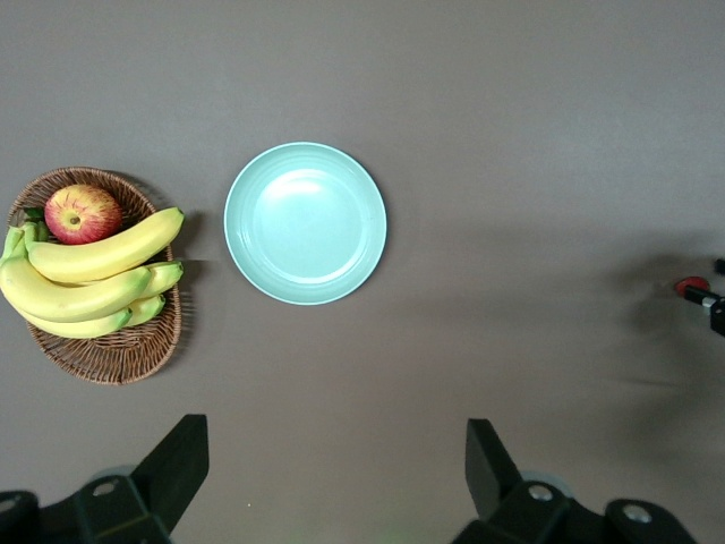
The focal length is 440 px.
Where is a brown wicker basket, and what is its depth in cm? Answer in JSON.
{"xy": [121, 357], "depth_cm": 58.8}
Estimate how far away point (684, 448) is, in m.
0.616
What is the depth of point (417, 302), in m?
0.578
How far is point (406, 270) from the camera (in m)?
0.569
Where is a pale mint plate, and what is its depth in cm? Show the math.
Location: (306, 223)
Edges: (305, 142), (305, 304)
Apparent span = 304 - 142 = 162 px
True span ≈ 19.9 cm
Distance = focal length * true span / apparent span = 440 * 19.9 / 162 = 54.0 cm
